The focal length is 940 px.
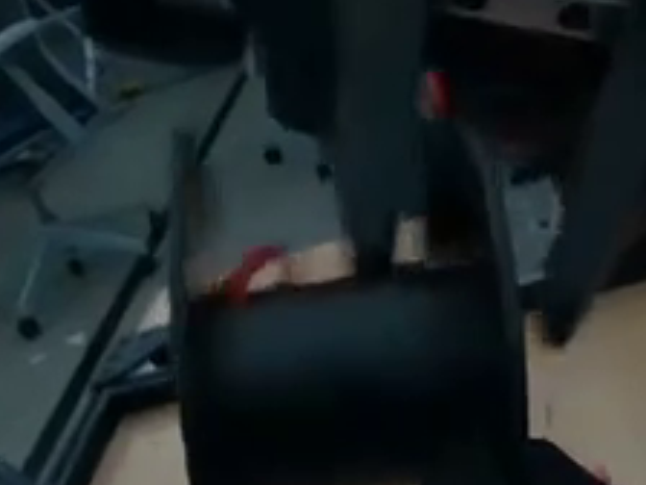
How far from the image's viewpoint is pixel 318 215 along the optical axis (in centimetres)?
291.4

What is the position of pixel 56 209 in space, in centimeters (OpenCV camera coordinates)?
(-101.1, -11.9, 375.1)

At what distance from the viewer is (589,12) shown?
0.586 ft

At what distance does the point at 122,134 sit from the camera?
13.956 ft

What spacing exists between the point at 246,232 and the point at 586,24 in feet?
9.265

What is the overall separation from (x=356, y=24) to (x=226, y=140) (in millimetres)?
3789

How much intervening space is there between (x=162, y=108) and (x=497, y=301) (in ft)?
14.570

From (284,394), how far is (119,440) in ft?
1.860

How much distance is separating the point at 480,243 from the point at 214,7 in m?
0.108

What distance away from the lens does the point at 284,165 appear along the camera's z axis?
3.402 meters

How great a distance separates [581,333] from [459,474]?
1.599 feet

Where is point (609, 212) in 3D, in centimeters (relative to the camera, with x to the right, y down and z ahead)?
(4.0, -0.4, 12.7)

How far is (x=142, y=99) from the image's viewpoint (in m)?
4.504

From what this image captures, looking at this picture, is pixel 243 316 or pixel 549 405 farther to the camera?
pixel 549 405

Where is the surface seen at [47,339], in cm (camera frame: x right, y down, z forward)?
(-81.6, 29.6, 289.6)

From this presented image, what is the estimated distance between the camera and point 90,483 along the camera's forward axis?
0.620m

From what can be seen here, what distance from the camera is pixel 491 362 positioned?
4.47 inches

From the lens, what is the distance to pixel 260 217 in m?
3.065

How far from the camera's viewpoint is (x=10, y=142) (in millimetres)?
2931
